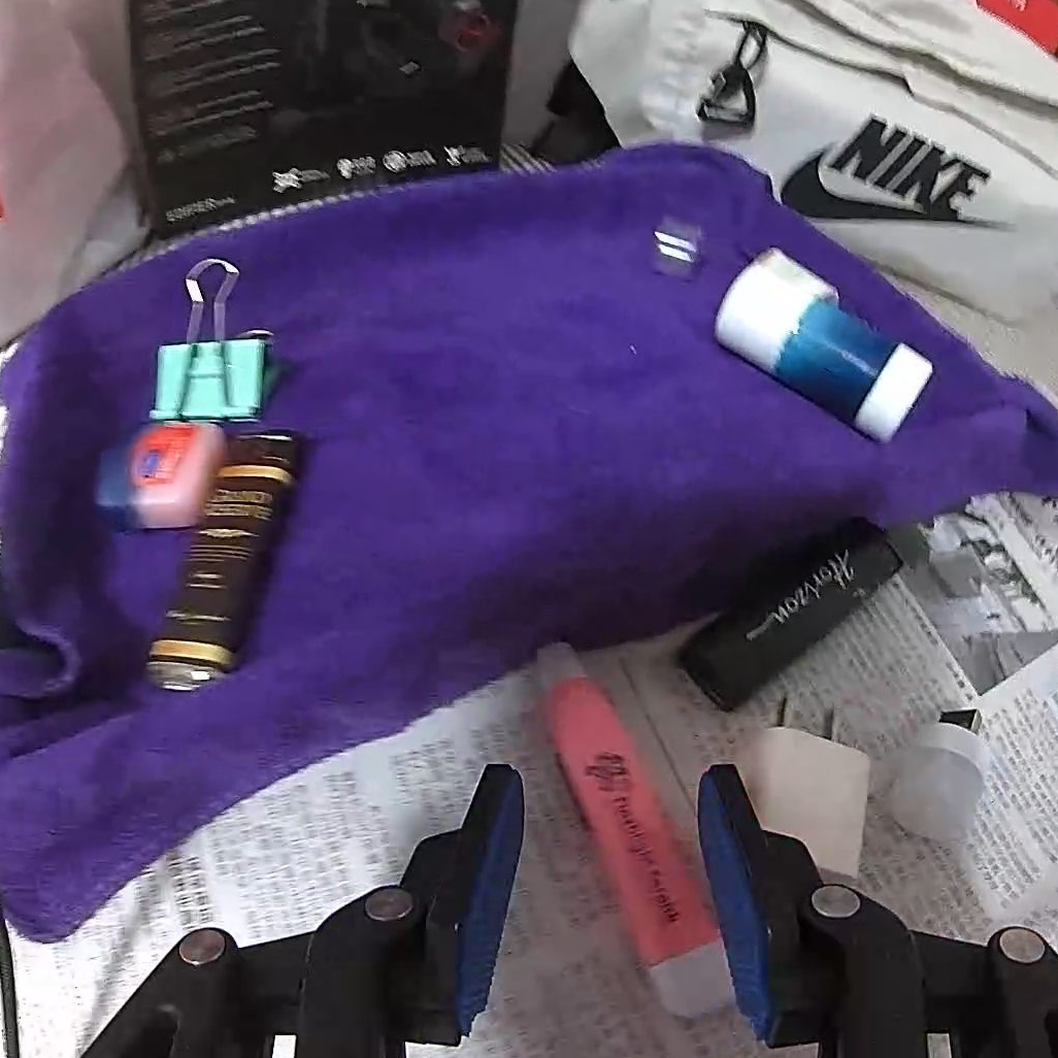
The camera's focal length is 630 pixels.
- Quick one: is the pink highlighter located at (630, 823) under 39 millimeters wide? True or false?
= True
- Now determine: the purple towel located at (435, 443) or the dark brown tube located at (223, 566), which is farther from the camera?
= purple towel
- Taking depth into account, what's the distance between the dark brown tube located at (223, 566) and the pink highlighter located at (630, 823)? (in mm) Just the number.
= 115
